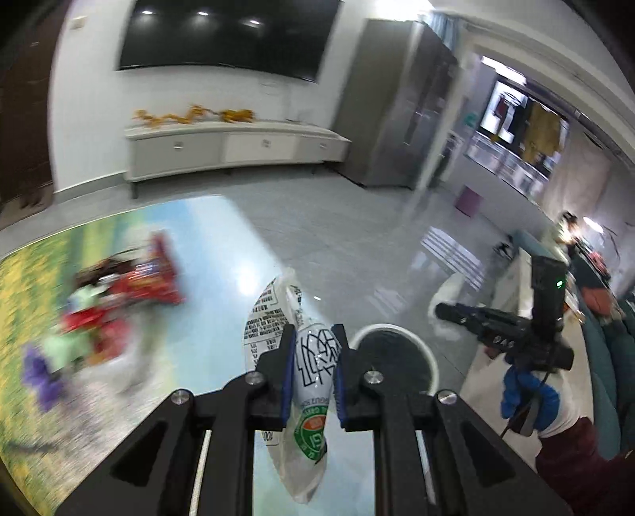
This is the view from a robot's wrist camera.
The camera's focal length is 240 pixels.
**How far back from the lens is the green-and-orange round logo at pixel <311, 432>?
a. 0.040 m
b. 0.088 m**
b

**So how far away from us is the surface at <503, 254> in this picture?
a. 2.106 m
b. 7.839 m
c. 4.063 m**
a

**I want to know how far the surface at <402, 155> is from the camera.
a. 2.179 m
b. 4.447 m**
a

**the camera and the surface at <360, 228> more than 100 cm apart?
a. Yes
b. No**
a

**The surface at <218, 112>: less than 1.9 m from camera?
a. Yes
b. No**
a

